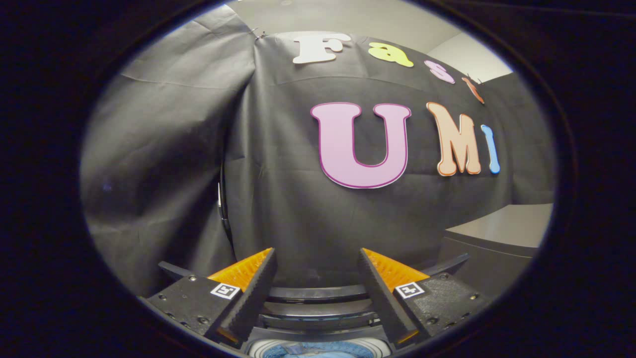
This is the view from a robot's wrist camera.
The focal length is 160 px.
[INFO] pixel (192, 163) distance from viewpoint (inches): 11.1
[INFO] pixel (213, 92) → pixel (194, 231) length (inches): 16.1
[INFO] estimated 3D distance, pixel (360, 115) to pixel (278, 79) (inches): 13.3
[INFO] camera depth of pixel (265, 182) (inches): 17.9
